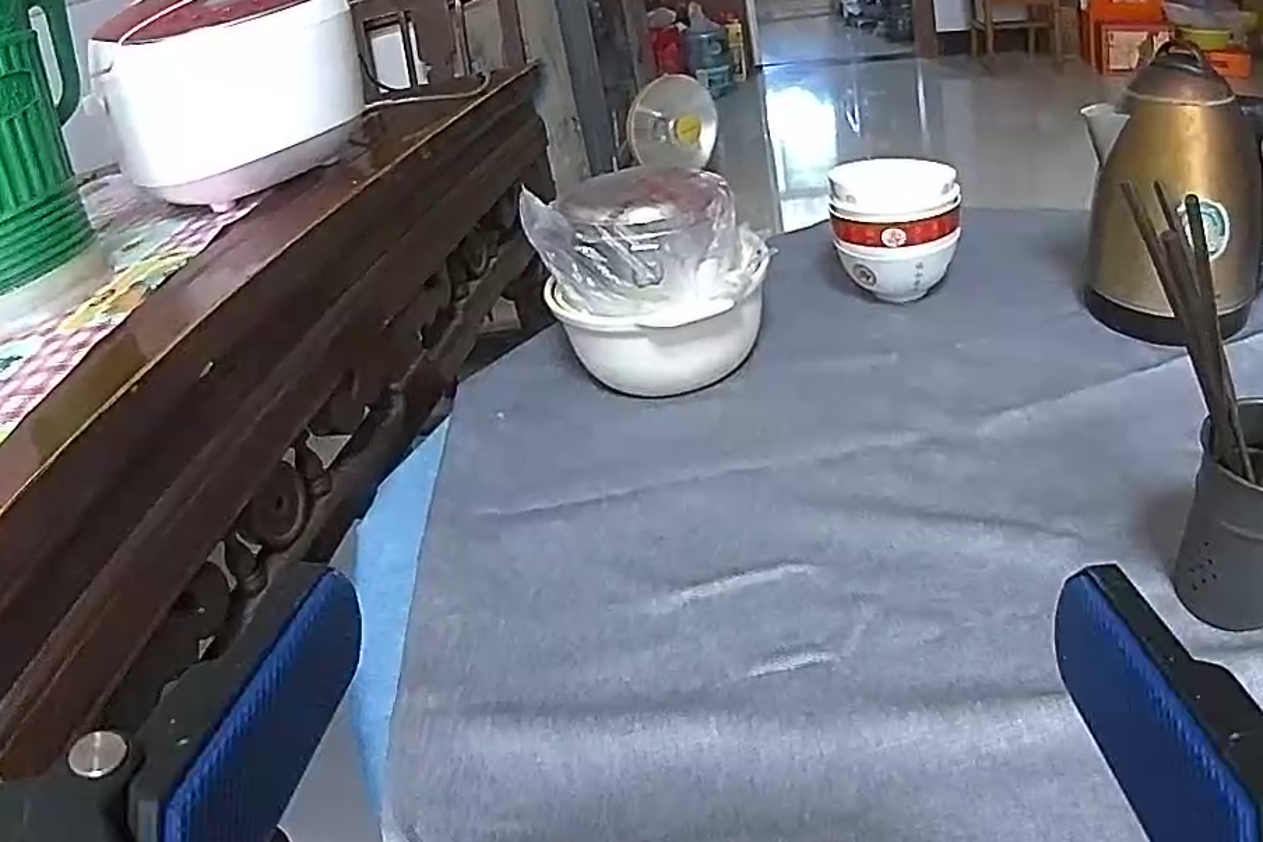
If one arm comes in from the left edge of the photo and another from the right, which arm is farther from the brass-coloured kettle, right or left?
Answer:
Left
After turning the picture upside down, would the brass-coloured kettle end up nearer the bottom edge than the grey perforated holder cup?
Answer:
Yes
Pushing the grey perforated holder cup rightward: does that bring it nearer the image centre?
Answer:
No
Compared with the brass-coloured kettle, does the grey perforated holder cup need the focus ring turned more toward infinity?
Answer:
No
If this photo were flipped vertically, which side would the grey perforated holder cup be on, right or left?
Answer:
Right
